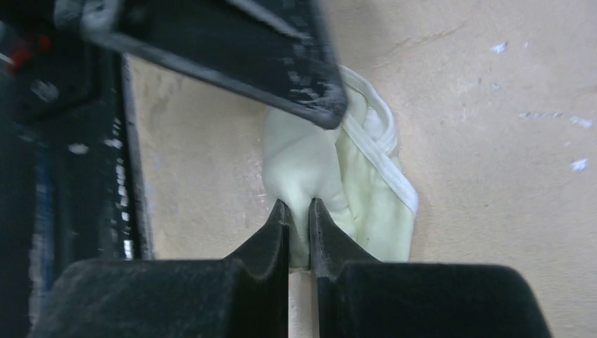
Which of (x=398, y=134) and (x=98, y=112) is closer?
(x=398, y=134)

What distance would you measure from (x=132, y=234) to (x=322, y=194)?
0.422 feet

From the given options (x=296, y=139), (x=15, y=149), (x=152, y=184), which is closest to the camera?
(x=296, y=139)

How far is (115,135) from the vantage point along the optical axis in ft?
0.682

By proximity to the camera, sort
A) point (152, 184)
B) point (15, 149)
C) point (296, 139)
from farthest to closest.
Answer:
1. point (15, 149)
2. point (152, 184)
3. point (296, 139)

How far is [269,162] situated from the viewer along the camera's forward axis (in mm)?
150

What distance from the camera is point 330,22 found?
19.2 centimetres

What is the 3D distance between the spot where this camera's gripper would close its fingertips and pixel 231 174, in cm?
5.7

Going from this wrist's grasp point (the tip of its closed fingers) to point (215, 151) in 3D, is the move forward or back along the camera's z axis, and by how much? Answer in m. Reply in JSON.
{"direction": "forward", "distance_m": 0.041}

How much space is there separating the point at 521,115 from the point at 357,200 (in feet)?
0.310

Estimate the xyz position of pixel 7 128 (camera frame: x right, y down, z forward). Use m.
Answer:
(-0.223, -0.034, 0.227)

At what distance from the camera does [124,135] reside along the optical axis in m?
0.209

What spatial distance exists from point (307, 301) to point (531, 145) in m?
0.138

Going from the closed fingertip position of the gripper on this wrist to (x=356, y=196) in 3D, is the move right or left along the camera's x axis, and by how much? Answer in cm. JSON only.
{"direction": "right", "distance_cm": 2.7}

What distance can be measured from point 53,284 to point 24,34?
191 mm

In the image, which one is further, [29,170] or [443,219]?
[29,170]

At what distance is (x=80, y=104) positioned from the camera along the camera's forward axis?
0.218 metres

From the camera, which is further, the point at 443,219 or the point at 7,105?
the point at 7,105

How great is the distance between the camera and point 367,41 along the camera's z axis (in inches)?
7.21

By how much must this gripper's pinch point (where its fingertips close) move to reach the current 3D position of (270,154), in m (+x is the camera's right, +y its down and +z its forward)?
(-0.015, -0.025, 0.001)

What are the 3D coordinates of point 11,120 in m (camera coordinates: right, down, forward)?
(-0.220, -0.041, 0.227)

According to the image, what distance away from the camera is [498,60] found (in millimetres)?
163

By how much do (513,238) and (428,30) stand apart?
12.1 cm

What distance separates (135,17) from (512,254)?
172mm

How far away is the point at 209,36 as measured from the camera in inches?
3.32

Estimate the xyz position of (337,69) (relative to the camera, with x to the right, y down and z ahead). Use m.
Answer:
(0.011, -0.036, 0.105)

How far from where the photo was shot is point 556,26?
160mm
